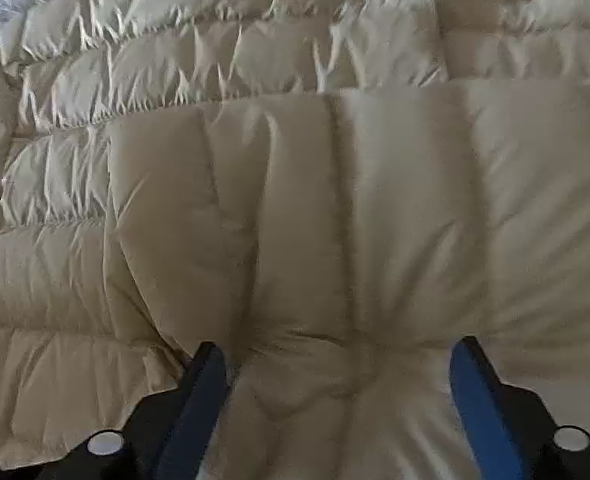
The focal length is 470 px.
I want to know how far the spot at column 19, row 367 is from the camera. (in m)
Approximately 0.165 metres.

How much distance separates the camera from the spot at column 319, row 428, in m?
0.138 metres.

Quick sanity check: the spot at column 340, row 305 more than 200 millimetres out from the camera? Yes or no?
No.

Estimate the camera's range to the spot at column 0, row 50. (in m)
Somewhere near 0.226 metres.

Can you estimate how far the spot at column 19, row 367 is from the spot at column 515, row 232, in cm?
It's about 19.9 centimetres.

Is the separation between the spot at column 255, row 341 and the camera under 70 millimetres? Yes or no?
No.

